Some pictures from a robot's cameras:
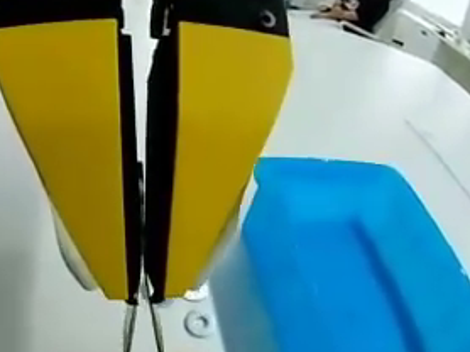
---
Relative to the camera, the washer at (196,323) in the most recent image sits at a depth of 17 centimeters.
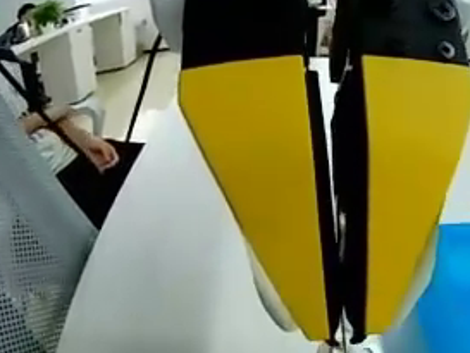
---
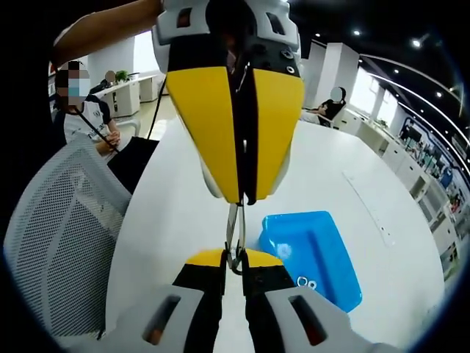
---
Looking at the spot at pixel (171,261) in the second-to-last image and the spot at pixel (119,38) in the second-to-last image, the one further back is the spot at pixel (119,38) in the second-to-last image.
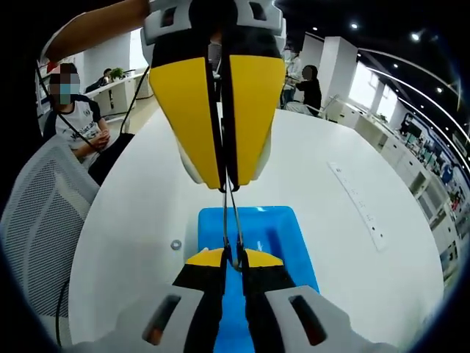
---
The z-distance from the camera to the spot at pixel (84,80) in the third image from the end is 337 centimeters.
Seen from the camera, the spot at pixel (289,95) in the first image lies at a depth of 42 centimeters.
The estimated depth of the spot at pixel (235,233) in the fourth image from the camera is 22 centimeters.
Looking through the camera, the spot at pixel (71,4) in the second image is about 414 centimeters away.
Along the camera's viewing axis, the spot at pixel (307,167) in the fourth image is 37 centimeters out.
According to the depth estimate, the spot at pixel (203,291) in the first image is 19 centimeters from the camera.
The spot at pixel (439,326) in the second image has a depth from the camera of 16 centimeters.
